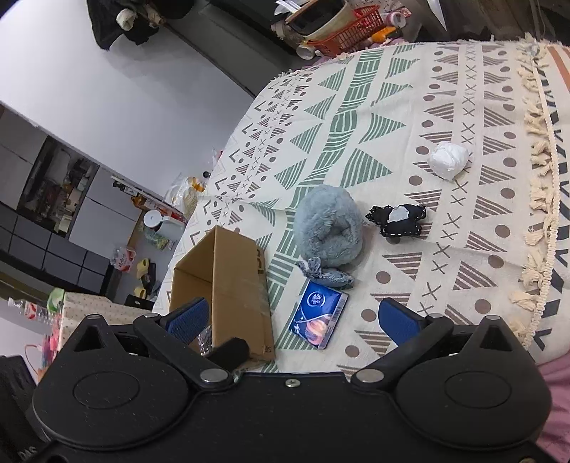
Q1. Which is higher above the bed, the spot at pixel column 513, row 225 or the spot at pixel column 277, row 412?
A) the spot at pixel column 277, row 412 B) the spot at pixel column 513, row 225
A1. A)

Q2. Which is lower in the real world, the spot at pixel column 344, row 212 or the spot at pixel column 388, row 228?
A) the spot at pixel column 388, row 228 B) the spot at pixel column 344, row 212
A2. A)

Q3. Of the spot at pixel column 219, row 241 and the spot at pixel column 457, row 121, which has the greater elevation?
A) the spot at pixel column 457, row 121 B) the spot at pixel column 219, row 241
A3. B)

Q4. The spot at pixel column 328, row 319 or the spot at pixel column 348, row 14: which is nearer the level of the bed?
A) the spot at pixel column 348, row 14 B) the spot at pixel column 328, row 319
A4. B)

